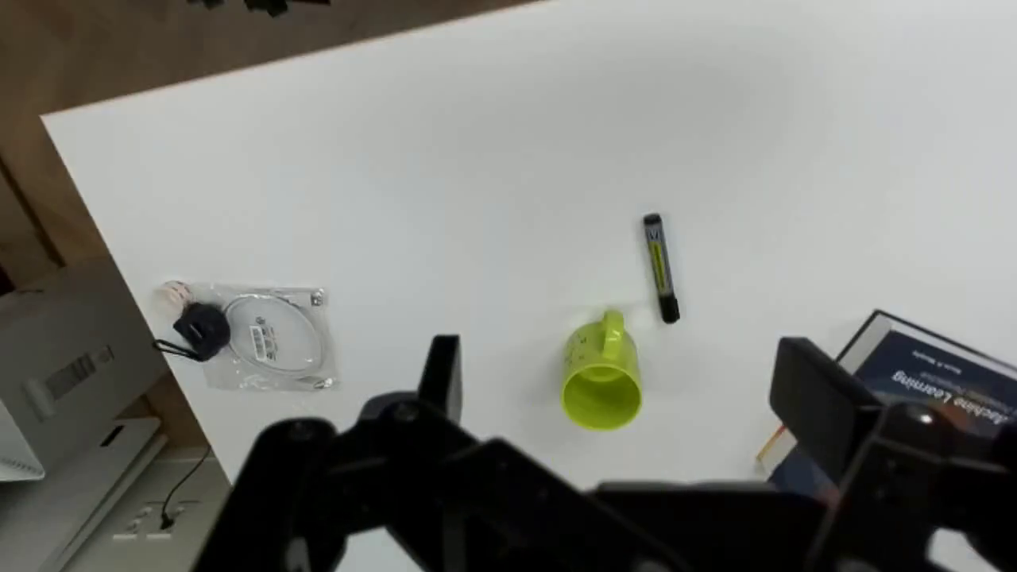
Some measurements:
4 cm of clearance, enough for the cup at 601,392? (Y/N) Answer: N
